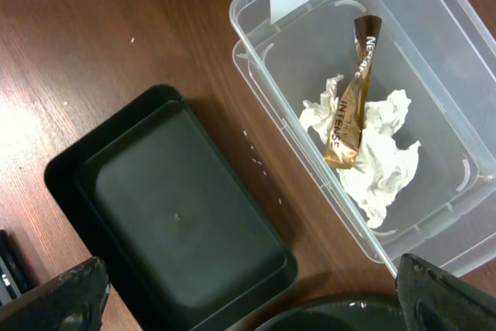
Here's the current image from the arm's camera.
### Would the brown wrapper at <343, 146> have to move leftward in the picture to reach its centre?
yes

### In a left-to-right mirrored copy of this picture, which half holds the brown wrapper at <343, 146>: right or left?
left

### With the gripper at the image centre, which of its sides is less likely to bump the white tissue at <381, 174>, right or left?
left

